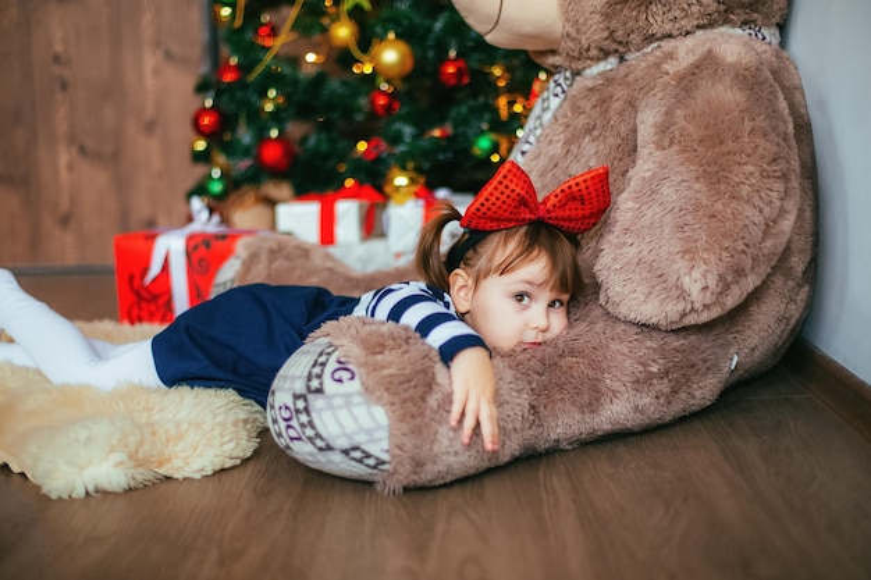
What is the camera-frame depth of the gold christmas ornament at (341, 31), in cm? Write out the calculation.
Edges: (328, 32), (358, 32)
Physical size across the view ≈ 8.8 cm
Size in the image = 358 - 328 = 30 px
Focal length ≈ 810 px
Distance = focal length · physical size / size in the image = 810 · 8.8 / 30 = 237.6 cm
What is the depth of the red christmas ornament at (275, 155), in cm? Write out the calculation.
Edges: (256, 155), (294, 155)
Physical size across the view ≈ 11.3 cm
Size in the image = 294 - 256 = 38 px
Distance = focal length · physical size / size in the image = 810 · 11.3 / 38 = 240.9 cm
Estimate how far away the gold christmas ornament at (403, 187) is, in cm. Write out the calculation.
Edges: (387, 173), (423, 184)
Physical size across the view ≈ 10.8 cm
Size in the image = √((423 - 387)² + (184 - 173)²) = 38 px
Distance = focal length · physical size / size in the image = 810 · 10.8 / 38 = 230.2 cm
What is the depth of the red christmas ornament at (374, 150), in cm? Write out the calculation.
Edges: (361, 157), (384, 141)
Physical size across the view ≈ 8.3 cm
Size in the image = √((384 - 361)² + (157 - 141)²) = 28 px
Distance = focal length · physical size / size in the image = 810 · 8.3 / 28 = 240.1 cm
